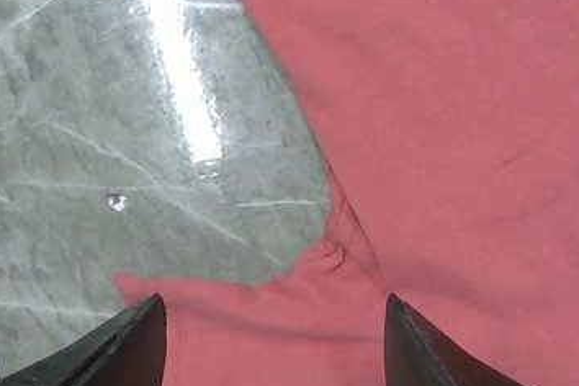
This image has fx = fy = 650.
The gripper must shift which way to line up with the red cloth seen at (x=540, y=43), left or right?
Pretty sure it's right.

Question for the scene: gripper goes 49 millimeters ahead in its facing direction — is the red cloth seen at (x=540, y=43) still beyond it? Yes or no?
Yes.

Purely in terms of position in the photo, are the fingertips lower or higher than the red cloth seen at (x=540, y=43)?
In the photo, the fingertips appear lower than the red cloth seen at (x=540, y=43).

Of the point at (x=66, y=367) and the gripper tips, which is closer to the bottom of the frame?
The point at (x=66, y=367) is nearer the bottom of the frame than the gripper tips.

